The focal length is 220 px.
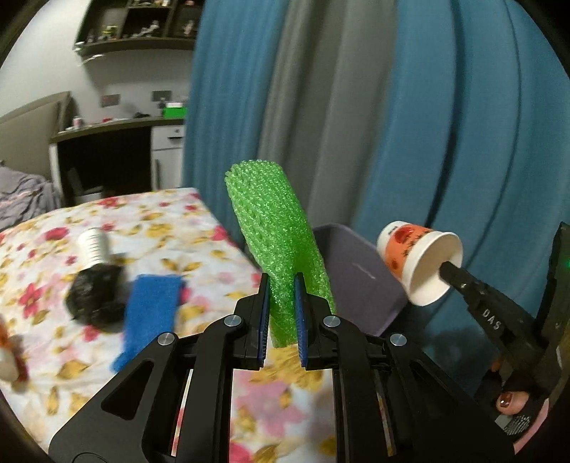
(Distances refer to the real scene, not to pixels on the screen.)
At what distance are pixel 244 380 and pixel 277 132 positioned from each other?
0.466 metres

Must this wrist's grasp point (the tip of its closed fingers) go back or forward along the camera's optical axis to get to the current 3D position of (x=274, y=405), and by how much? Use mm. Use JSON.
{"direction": "forward", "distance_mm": 42}

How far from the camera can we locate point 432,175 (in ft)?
0.989

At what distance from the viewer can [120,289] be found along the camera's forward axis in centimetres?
25.0

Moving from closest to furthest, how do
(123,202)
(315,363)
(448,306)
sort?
(315,363), (448,306), (123,202)

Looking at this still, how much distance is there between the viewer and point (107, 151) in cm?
103.5

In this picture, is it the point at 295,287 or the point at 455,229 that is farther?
the point at 455,229

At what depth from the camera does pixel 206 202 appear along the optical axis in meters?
0.991

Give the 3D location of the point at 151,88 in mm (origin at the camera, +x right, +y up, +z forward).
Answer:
(-1080, 1143, 1274)

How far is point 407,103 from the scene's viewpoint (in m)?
0.295

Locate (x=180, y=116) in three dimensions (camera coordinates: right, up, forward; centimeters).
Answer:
(-75.9, 82.0, 133.6)

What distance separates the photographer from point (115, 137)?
1004 mm

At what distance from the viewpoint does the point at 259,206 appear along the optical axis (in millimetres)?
140

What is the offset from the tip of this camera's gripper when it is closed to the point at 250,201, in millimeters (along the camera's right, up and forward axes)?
(-21, 52, 10)

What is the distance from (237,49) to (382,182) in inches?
27.01

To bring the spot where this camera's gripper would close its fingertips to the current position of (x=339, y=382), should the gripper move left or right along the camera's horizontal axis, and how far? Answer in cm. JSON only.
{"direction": "right", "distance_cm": 1.7}

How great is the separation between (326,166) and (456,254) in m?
0.324

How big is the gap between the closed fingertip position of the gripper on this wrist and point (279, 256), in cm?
1.8

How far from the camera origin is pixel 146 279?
272mm

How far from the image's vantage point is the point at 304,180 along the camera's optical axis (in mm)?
505

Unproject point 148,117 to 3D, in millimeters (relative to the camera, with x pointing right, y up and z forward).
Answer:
(-1097, 894, 1355)

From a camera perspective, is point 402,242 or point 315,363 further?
point 402,242

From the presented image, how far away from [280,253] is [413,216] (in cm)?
32.8

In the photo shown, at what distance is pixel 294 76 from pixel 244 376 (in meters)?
0.531

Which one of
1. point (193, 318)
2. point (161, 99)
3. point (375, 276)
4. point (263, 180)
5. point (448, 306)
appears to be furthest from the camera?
point (161, 99)

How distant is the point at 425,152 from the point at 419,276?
0.237 meters
